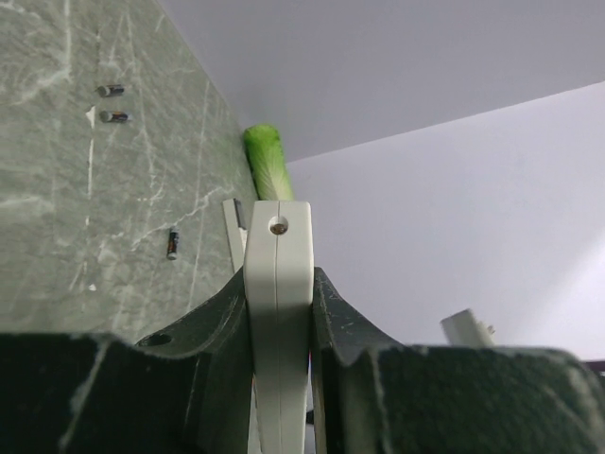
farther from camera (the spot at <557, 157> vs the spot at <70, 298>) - the spot at <557, 157>
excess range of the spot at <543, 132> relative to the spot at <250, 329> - 784 mm
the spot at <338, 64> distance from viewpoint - 748 mm
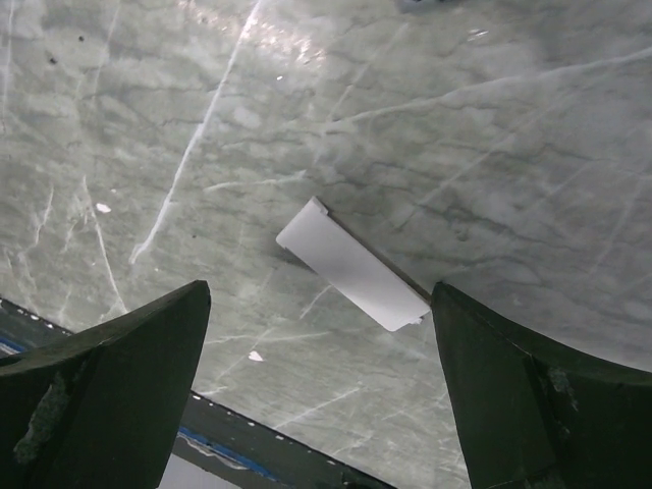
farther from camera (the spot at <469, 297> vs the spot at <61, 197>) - the spot at <61, 197>
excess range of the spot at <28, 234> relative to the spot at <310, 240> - 66 mm
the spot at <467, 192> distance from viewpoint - 124 mm
